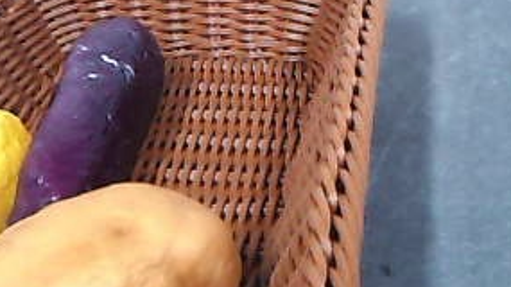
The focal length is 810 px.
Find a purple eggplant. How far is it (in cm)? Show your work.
Position in the image: (103, 110)
Edges: (46, 110), (138, 146)
Apparent span = √((138 - 46)² + (146 - 110)²) = 99 px
Real span ≈ 4.0 cm
Depth = focal length · real span / apparent span = 810 · 4.0 / 99 = 32.7 cm
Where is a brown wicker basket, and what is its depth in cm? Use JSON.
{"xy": [266, 18], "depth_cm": 38.4}
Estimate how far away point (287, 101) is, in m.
0.364
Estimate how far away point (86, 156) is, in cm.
29.1
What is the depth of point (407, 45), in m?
0.403
